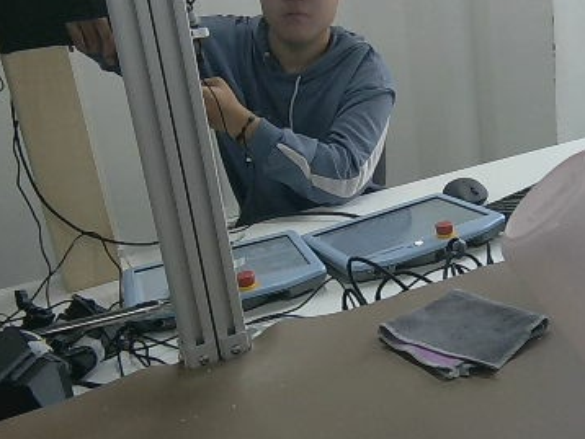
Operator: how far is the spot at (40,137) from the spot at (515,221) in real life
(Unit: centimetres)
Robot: 109.0 cm.
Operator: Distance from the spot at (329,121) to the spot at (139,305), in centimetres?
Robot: 81.5 cm.
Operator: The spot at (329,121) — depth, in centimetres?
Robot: 172.1 cm.
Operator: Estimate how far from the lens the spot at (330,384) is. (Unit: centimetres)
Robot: 68.9 cm.
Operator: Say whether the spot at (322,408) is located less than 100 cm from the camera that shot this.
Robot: Yes.
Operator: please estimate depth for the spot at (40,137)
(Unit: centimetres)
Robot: 125.1 cm.
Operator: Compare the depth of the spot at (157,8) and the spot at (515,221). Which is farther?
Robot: The spot at (157,8).
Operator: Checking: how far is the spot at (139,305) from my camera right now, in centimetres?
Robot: 103.7 cm.
